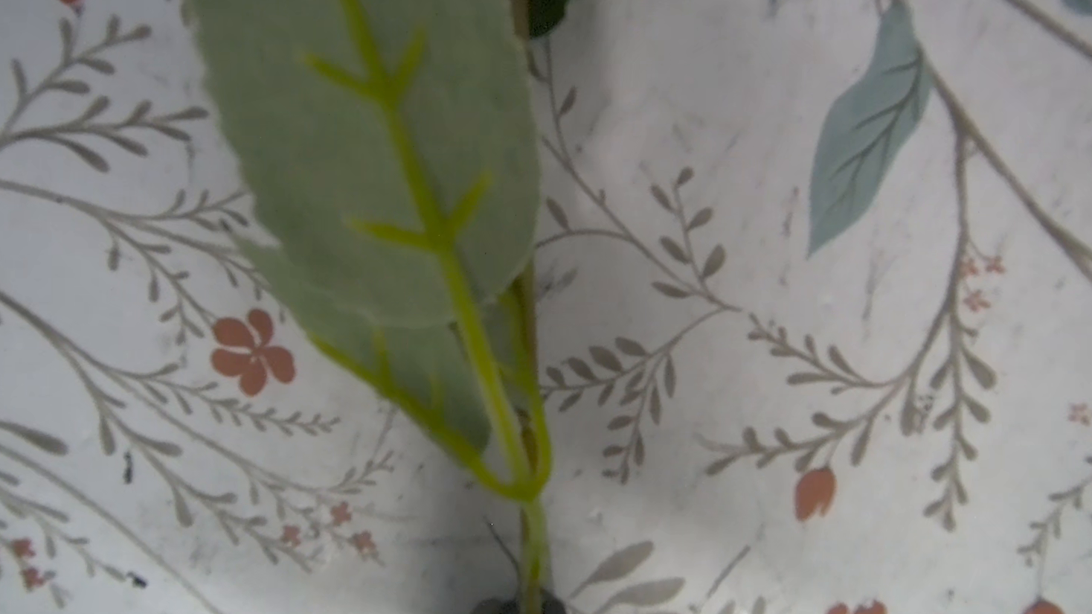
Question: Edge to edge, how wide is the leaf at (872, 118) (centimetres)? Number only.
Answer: 1.4

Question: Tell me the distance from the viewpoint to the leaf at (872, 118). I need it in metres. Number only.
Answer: 0.087

